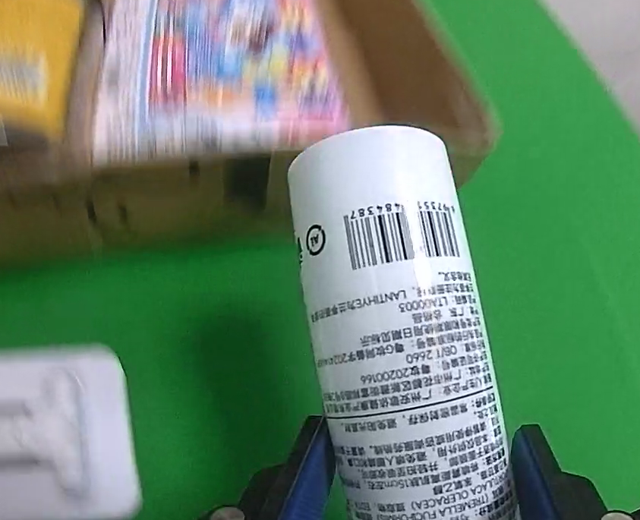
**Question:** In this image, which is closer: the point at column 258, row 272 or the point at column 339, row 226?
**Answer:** The point at column 339, row 226

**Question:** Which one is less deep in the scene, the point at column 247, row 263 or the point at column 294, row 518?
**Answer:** The point at column 294, row 518

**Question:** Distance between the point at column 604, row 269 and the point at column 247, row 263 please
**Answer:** 264 mm

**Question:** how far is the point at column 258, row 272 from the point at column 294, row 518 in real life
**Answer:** 142 mm

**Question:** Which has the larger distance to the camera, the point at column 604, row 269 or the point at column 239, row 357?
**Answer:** The point at column 604, row 269

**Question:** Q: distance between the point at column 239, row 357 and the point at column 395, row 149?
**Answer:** 121 mm

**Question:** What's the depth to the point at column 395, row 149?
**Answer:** 107 mm

